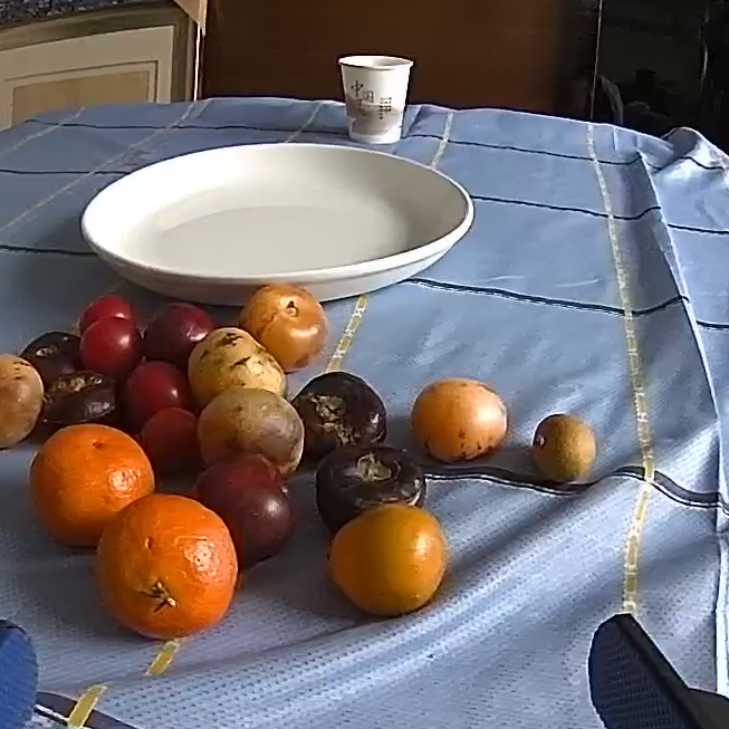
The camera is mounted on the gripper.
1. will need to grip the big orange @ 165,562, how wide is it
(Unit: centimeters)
4.5cm.
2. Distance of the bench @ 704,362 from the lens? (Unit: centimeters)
32.8cm.
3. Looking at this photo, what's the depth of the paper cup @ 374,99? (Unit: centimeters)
62.4cm.
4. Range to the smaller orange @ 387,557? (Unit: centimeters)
21.7cm.
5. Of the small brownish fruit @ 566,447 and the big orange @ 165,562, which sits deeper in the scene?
The small brownish fruit.
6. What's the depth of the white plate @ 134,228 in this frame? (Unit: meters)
0.465m.
